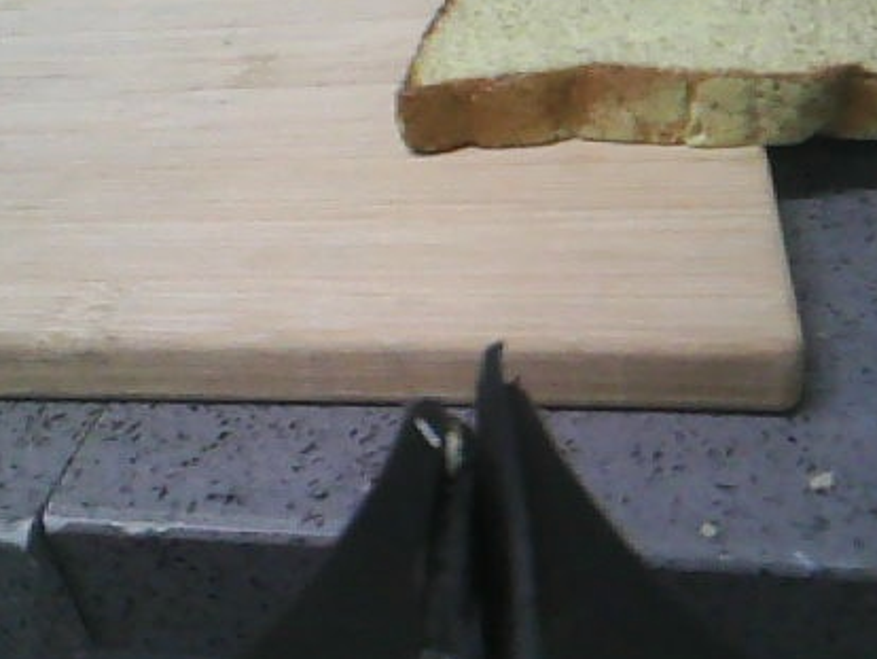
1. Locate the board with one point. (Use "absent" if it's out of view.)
(x=267, y=193)
